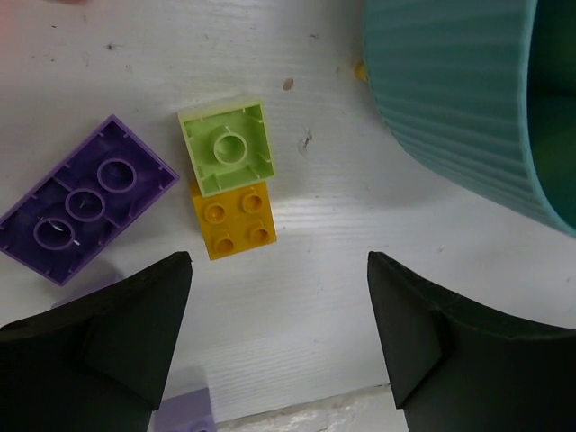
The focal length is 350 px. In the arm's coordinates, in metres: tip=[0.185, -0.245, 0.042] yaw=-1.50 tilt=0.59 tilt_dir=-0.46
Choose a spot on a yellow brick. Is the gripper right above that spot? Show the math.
Yellow brick: at (233, 219)
Spot straight below the gripper: (268, 246)
Gap right in the image ≈ -0.015 m
Gap up in the image ≈ 0.015 m
Image right, in the arm's axes = (cos(yaw), sin(yaw)) = (cos(-1.50), sin(-1.50)) = (0.071, -0.997)
Image up, in the arm's axes = (-sin(yaw), cos(yaw)) = (0.997, 0.071)
Move = gap right × image right + gap up × image up = -0.015 × (0.071, -0.997) + 0.015 × (0.997, 0.071) = (0.014, 0.016) m
Target = tip + move = (0.185, -0.245) + (0.014, 0.016) = (0.199, -0.229) m
Distance to move = √(0.014² + 0.016²) = 0.021 m
Lined up (within 0.02 m)? 0.021 ≥ 0.02, so no
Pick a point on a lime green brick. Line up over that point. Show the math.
Lime green brick: at (228, 147)
Spot straight below the gripper: (268, 246)
Gap right in the image ≈ -0.015 m
Gap up in the image ≈ 0.046 m
Image right, in the arm's axes = (cos(yaw), sin(yaw)) = (cos(-1.50), sin(-1.50)) = (0.071, -0.997)
Image up, in the arm's axes = (-sin(yaw), cos(yaw)) = (0.997, 0.071)
Move = gap right × image right + gap up × image up = -0.015 × (0.071, -0.997) + 0.046 × (0.997, 0.071) = (0.045, 0.018) m
Target = tip + move = (0.185, -0.245) + (0.045, 0.018) = (0.230, -0.227) m
Distance to move = √(0.045² + 0.018²) = 0.048 m
Lined up already (within 0.02 m)? 0.048 ≥ 0.02, so no
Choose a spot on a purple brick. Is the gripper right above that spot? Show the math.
Purple brick: at (85, 201)
Spot straight below the gripper: (268, 246)
Gap right in the image ≈ -0.069 m
Gap up in the image ≈ 0.030 m
Image right, in the arm's axes = (cos(yaw), sin(yaw)) = (cos(-1.50), sin(-1.50)) = (0.071, -0.997)
Image up, in the arm's axes = (-sin(yaw), cos(yaw)) = (0.997, 0.071)
Move = gap right × image right + gap up × image up = -0.069 × (0.071, -0.997) + 0.030 × (0.997, 0.071) = (0.025, 0.071) m
Target = tip + move = (0.185, -0.245) + (0.025, 0.071) = (0.210, -0.174) m
Distance to move = √(0.025² + 0.071²) = 0.075 m
Lined up (within 0.02 m)? 0.075 ≥ 0.02, so no
